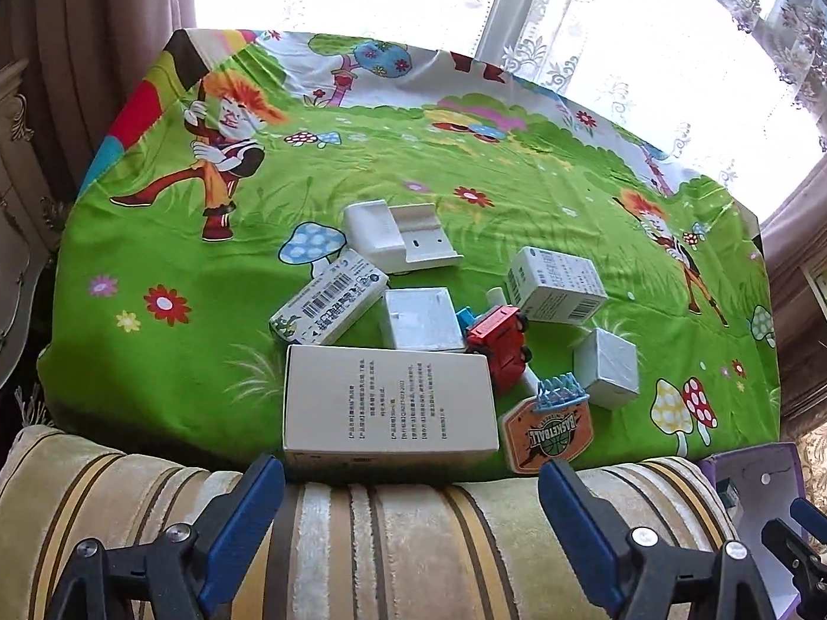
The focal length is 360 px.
- Which would the camera see as farther away: the green cartoon cloth or the large white printed box at (390, 406)?
- The green cartoon cloth.
- How far would I have to move to get from the large white printed box at (390, 406) to the red toy truck at (501, 337) in a straight line?
- 78mm.
- Depth-wise, the striped cushion or the barcode box at (327, 305): which comes first?
- The striped cushion.
- how wide the large white printed box at (390, 406) is?
- 51mm.
- Straight-line distance, the green cartoon cloth at (357, 157) to the white cube at (607, 375)?
- 313mm.
